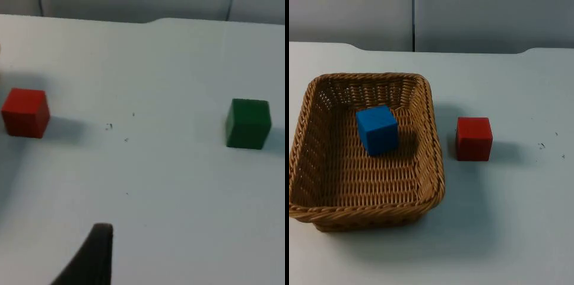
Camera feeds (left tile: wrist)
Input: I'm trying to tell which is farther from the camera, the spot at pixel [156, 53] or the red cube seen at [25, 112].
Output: spot at pixel [156, 53]
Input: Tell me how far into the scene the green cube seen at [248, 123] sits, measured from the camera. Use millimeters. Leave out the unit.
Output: 484
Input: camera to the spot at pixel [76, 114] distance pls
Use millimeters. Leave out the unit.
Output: 561
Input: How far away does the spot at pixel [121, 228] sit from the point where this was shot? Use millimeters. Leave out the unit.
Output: 427
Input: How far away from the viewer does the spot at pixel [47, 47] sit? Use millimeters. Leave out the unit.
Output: 686
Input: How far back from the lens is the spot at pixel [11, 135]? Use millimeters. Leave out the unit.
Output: 528
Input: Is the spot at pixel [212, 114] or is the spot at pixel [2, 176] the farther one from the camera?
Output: spot at pixel [212, 114]
